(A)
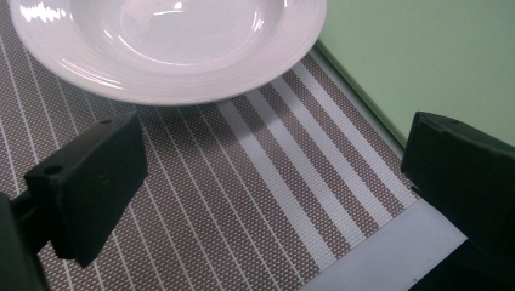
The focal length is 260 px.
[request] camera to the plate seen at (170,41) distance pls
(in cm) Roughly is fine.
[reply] Its depth is about 20 centimetres.
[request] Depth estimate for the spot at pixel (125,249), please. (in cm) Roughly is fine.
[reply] I'd say 14 centimetres.
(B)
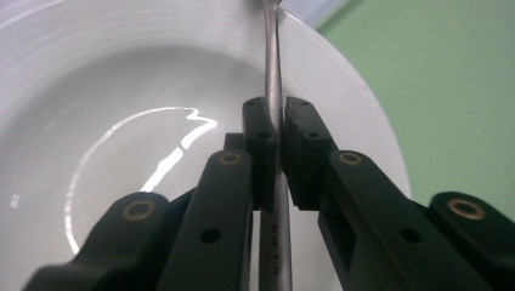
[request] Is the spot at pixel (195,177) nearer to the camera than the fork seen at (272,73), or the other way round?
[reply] That would be the fork seen at (272,73).
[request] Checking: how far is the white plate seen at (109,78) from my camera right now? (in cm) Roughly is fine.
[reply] Its depth is about 12 centimetres.
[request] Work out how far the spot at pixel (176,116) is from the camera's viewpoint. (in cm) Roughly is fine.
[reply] 14 centimetres, roughly.
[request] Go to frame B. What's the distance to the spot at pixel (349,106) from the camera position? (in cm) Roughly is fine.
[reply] It's roughly 13 centimetres from the lens.
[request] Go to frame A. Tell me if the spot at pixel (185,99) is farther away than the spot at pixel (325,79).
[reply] no
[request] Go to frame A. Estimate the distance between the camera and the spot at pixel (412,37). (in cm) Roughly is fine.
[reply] 23 centimetres or so.
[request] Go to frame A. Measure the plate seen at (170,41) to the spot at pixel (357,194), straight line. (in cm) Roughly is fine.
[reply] Estimated: 17 centimetres.
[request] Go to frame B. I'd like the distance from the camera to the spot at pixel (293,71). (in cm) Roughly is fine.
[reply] Around 13 centimetres.
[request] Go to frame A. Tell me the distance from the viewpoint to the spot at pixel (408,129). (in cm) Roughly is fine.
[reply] It's about 19 centimetres away.
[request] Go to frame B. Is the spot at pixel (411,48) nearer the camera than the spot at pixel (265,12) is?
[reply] no
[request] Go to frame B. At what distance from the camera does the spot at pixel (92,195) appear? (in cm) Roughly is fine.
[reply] 13 centimetres.
